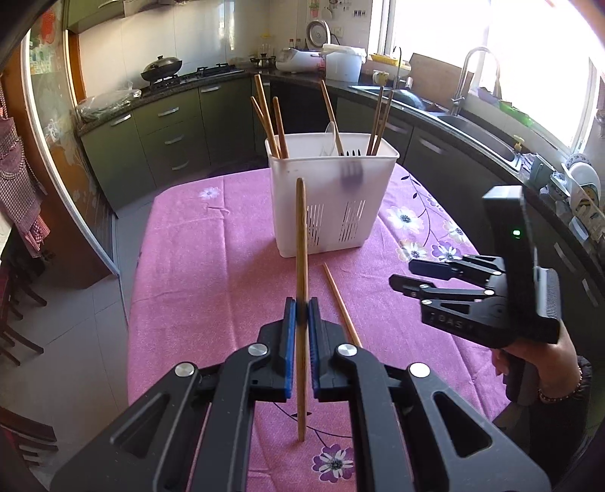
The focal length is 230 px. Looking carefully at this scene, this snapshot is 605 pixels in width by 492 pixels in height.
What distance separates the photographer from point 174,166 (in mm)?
1494

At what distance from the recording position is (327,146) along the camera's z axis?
0.854 ft

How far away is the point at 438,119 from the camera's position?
25.85 inches

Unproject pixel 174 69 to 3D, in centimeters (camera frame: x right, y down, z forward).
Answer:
(-90.1, -127.6, 110.4)

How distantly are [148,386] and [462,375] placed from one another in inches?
15.48

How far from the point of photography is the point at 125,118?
98.9cm

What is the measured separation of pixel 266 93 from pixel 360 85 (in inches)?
26.30

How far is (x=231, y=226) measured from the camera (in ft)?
1.216

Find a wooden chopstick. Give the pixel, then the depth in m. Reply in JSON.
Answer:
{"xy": [301, 265], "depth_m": 0.119}

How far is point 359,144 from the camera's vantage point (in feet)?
0.880

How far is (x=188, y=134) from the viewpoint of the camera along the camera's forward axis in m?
1.394

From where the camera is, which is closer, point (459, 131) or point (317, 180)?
point (317, 180)

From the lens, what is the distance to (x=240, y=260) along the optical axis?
0.326 meters

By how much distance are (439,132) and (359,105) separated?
1.233ft

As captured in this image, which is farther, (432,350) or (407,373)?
(432,350)

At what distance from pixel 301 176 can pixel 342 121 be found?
91.4 cm

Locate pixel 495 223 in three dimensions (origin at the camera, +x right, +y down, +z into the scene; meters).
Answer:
(0.127, -0.016, 0.111)
